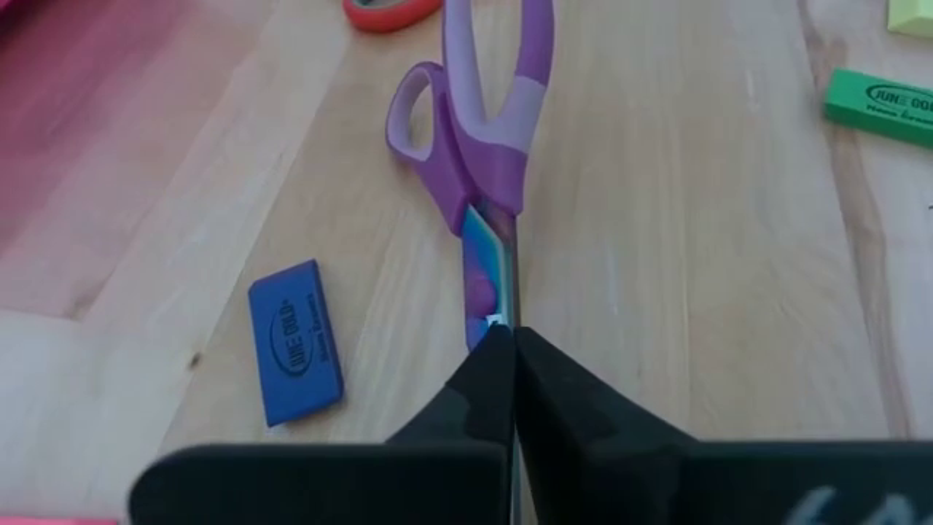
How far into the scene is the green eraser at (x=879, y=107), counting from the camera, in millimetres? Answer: Roughly 155 mm
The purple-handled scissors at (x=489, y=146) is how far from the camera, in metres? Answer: Roughly 0.12 m
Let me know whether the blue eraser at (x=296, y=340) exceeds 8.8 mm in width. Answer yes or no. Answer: Yes
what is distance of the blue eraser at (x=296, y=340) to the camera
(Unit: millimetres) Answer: Roughly 134 mm
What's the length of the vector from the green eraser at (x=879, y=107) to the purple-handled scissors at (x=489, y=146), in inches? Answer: Roughly 5 in
